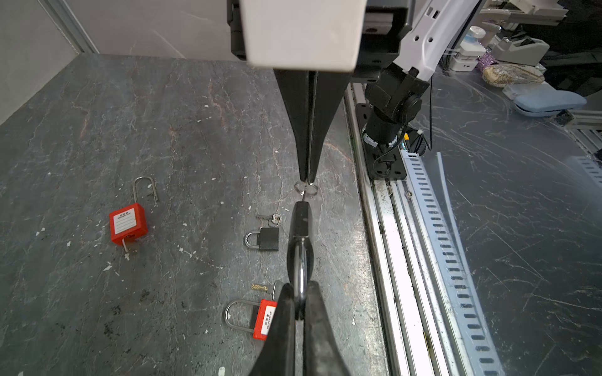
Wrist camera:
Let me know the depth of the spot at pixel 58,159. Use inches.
Estimated at 15.1 in.
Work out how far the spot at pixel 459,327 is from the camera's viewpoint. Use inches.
It's roughly 10.7 in from the lens.
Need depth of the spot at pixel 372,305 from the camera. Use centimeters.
Roughly 28.3 cm.
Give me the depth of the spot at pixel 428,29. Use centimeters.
Depth: 28.2 cm.
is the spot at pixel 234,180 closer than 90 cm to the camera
yes
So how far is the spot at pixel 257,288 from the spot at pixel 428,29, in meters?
Straight line: 0.399 m.
